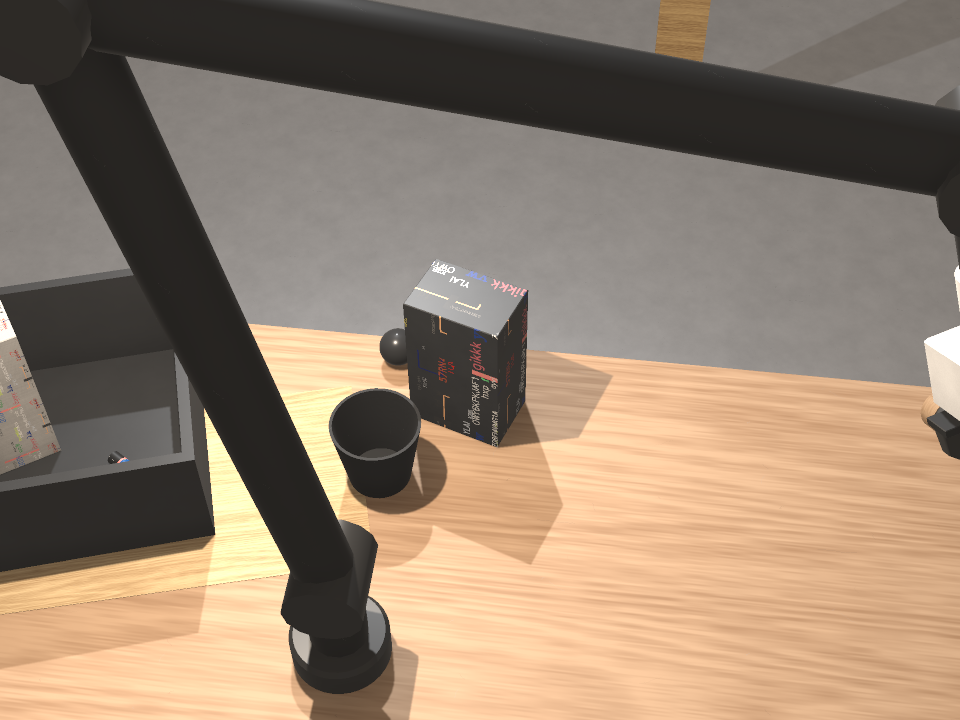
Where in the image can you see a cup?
(376,436)

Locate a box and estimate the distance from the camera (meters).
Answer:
(467, 351), 1.280 meters

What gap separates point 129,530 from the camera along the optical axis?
49.97 inches

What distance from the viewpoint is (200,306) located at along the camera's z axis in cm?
85.9

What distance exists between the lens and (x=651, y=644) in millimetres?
1220

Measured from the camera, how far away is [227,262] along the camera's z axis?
2.757 metres

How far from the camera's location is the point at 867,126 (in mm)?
778

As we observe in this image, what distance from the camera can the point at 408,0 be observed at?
3369 millimetres

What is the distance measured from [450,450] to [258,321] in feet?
4.437

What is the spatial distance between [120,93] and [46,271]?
211.0 centimetres

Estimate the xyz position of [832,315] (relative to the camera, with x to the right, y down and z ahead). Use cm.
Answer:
(69.2, -8.7, 264.5)

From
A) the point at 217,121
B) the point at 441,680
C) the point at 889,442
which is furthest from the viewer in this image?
the point at 217,121

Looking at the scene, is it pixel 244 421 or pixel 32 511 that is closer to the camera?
pixel 244 421

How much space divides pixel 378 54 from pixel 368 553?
1.699 feet

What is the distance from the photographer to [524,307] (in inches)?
50.88

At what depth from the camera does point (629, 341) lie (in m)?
2.604

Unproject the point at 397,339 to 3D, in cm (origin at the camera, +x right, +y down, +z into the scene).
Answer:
(-8.7, -2.2, 141.7)

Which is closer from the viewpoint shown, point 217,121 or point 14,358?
point 14,358

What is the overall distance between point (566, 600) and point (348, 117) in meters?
2.008
